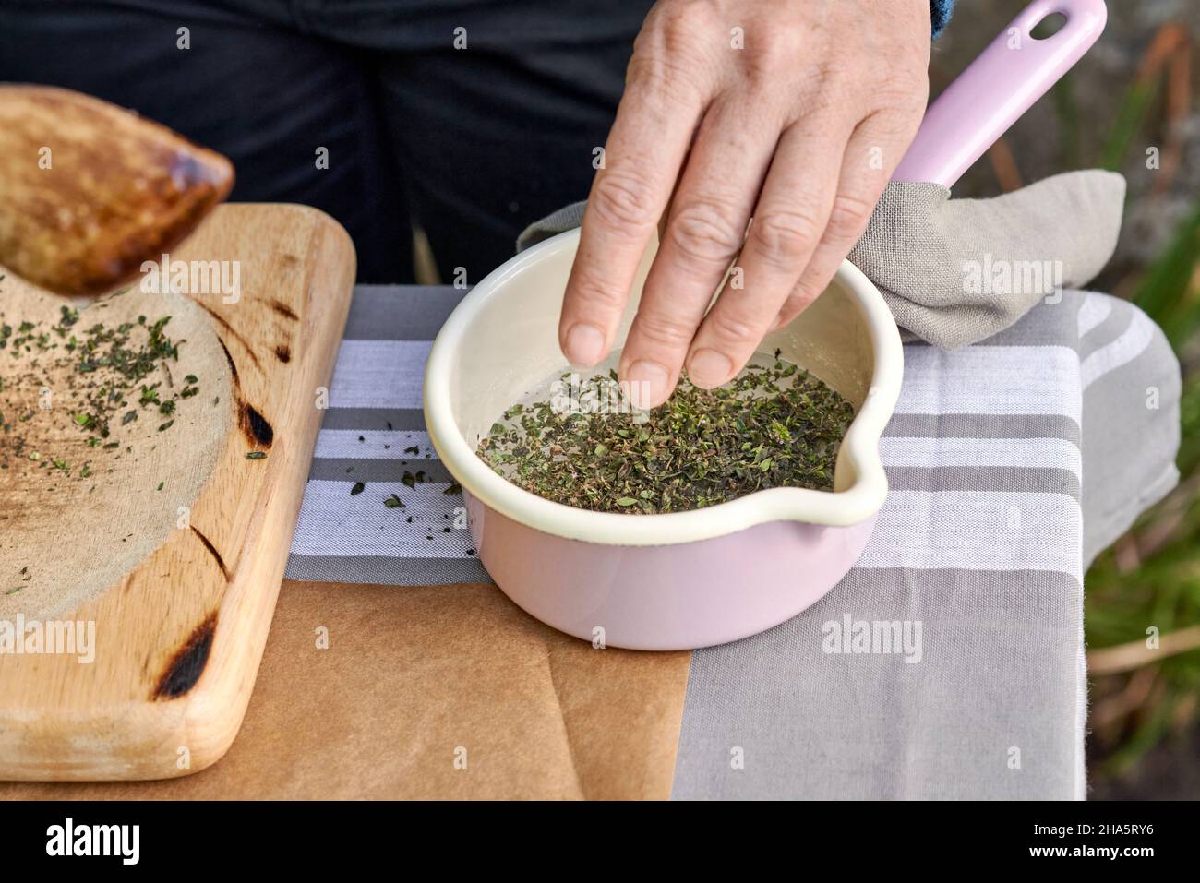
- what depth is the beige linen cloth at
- 544 mm.
